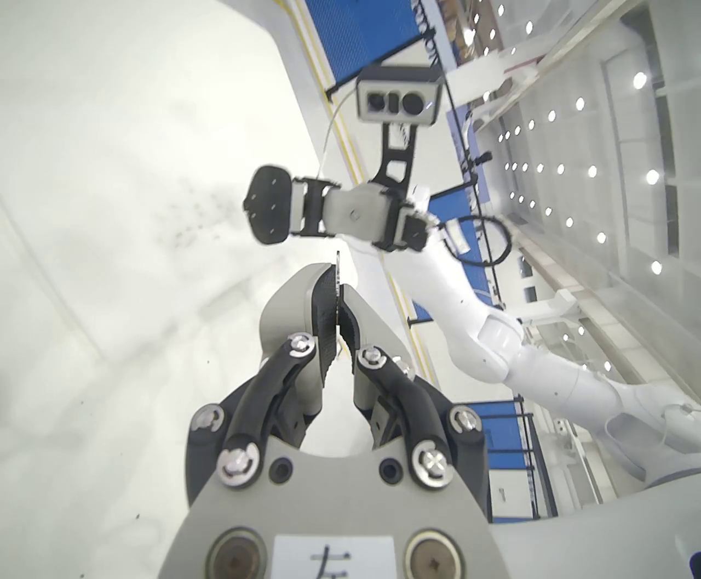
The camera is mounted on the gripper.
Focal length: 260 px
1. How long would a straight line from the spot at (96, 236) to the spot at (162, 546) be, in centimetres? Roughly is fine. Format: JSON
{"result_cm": 26}
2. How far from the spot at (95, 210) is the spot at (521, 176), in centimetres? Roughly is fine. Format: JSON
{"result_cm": 779}
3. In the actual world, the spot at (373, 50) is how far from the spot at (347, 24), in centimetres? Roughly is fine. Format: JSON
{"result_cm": 35}
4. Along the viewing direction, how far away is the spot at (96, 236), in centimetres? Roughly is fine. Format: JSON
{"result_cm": 20}
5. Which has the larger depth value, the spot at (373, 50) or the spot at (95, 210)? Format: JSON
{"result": "spot at (373, 50)"}
